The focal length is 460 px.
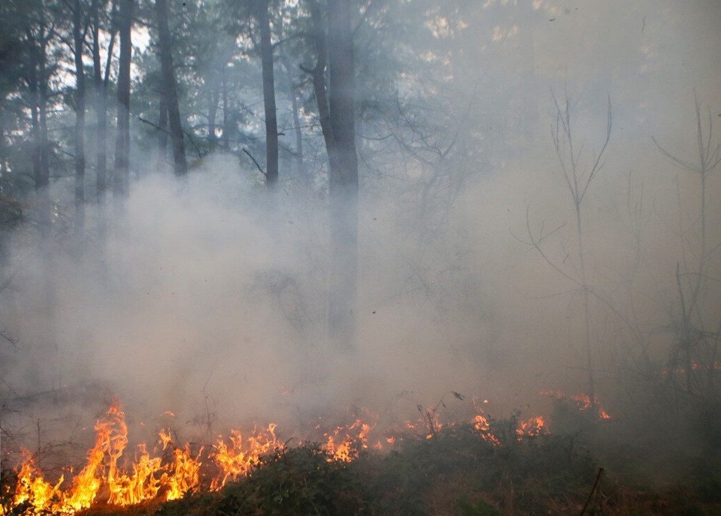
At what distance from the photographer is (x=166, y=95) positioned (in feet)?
35.4

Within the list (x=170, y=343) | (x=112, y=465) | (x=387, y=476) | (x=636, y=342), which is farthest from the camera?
(x=170, y=343)

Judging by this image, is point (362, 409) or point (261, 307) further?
point (261, 307)

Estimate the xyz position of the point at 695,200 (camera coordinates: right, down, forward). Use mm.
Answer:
(4514, -769, 6250)

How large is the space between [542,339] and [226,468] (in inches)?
196

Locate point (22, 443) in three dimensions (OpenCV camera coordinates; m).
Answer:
(-4.44, 2.44, 6.09)

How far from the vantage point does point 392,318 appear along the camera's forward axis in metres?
8.08

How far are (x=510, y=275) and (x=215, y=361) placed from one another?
202 inches

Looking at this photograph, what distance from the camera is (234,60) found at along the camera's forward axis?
13.2 meters

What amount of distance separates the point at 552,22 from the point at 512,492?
8151mm

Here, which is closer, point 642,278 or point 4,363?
point 642,278

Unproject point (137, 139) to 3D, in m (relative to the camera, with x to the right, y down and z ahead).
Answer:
(-7.49, -3.99, 15.57)

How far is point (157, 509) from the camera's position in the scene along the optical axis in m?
4.05

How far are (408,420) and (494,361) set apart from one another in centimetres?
190

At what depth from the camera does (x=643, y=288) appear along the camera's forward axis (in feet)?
21.1

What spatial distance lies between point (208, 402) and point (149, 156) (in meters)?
11.4

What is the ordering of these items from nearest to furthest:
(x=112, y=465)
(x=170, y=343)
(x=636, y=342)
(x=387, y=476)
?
1. (x=387, y=476)
2. (x=112, y=465)
3. (x=636, y=342)
4. (x=170, y=343)

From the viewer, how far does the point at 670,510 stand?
11.8 ft

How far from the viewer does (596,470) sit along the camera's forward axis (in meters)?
4.09

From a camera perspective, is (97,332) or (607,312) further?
(97,332)

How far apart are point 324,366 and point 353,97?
4523 millimetres

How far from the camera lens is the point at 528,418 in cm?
589

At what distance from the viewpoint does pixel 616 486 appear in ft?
12.7
